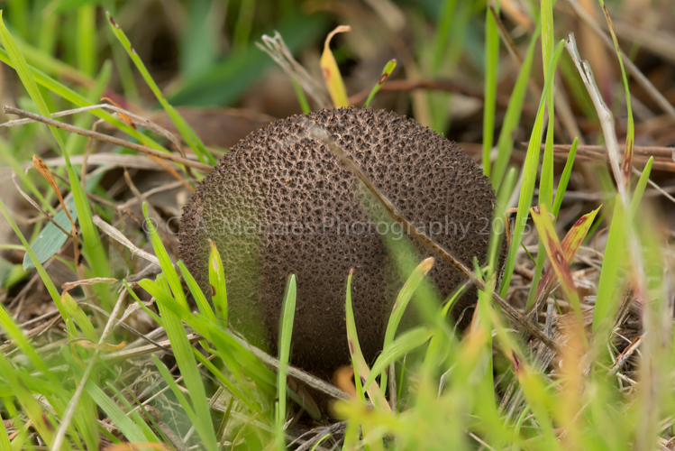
Give me the width of the brown mushroom at column 332, row 226, please.
A. 4.8 centimetres
B. 9.1 centimetres
A
Do you know how wide the green grass blade at column 528, row 179 is?
0.2 centimetres
What is the longest measurement of the thin dry stick at column 420, row 234?
A. 1.1 centimetres
B. 2.4 centimetres
C. 5.1 centimetres
C
